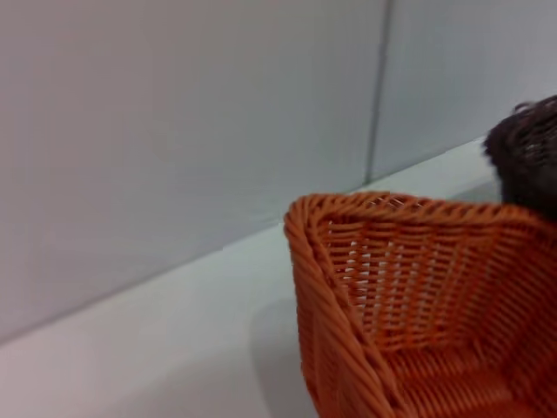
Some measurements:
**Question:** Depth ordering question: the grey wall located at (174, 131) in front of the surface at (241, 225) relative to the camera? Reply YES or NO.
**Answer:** YES

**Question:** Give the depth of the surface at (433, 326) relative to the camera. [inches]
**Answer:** Somewhere near 17.9 inches.

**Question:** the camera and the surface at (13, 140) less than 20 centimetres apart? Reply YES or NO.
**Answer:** NO

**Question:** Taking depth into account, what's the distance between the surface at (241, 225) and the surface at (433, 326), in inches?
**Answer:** ~9.1 inches

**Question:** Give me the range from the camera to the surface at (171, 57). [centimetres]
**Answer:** I'd say 42.3 centimetres.

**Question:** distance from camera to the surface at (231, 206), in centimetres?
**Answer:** Maybe 56.4 centimetres.

